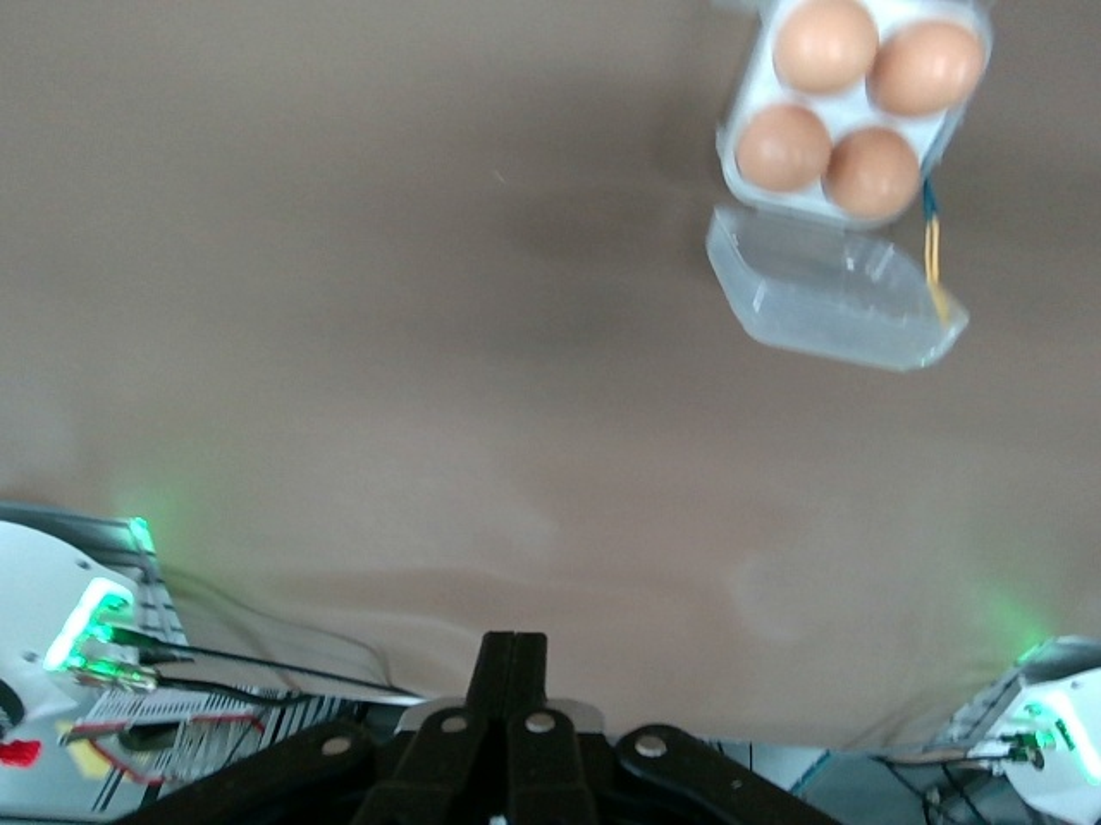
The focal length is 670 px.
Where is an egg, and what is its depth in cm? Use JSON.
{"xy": [828, 42], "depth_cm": 28.0}
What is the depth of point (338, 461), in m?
0.497
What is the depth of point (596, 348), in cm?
43.4
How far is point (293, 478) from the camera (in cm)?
50.9
